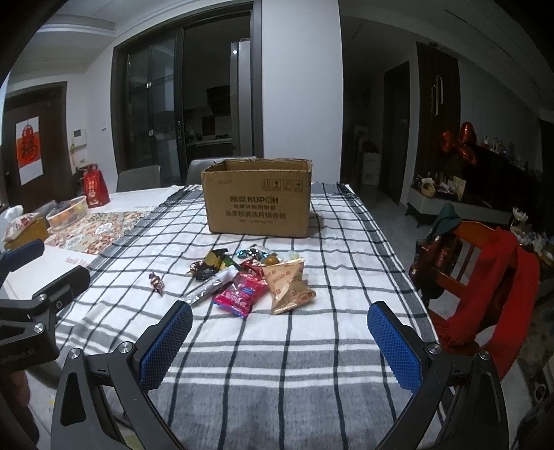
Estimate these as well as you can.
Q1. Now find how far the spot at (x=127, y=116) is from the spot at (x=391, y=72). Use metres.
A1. 3.59

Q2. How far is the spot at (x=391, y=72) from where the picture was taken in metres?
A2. 2.21

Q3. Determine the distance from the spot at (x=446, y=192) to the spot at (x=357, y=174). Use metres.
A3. 1.83

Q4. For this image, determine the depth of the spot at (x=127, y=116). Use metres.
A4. 1.47

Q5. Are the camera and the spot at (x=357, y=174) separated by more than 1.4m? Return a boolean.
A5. true

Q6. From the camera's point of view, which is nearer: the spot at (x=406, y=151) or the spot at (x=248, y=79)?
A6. spot at (x=248, y=79)

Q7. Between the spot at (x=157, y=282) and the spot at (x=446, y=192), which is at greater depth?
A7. spot at (x=446, y=192)

